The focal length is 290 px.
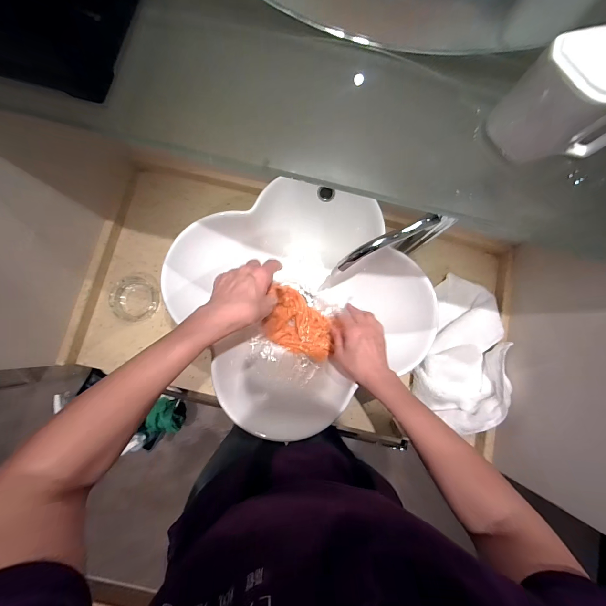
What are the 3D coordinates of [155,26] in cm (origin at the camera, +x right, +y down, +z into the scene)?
(-16.3, -30.6, 31.9)

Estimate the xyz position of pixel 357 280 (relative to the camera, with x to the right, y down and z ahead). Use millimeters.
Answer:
(119, -48, 630)

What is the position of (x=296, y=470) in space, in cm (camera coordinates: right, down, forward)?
(-0.9, 22.4, 38.6)

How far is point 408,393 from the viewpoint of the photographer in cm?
44.5

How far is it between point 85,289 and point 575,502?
1.035 meters

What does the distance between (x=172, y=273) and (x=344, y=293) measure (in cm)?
35.6

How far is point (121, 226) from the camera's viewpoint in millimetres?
719

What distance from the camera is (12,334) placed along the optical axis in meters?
0.551

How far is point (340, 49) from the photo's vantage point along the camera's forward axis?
1.251 ft

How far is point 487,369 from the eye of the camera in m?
0.657

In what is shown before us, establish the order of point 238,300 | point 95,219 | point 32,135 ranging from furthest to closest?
point 95,219 → point 32,135 → point 238,300

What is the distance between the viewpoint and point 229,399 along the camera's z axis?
20.08 inches

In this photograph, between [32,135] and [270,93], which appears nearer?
[270,93]

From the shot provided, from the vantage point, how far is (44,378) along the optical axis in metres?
1.405

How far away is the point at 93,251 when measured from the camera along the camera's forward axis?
668 millimetres

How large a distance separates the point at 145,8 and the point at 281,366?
1.818 ft

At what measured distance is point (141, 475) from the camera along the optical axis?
1208 millimetres

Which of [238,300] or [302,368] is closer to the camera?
[238,300]

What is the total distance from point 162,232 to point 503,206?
81.0cm

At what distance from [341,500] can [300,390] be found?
1.013 feet

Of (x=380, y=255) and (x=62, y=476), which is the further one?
(x=380, y=255)

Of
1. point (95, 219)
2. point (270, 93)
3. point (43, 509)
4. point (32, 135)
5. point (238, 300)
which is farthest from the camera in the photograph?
point (95, 219)

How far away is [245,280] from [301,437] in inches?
11.28
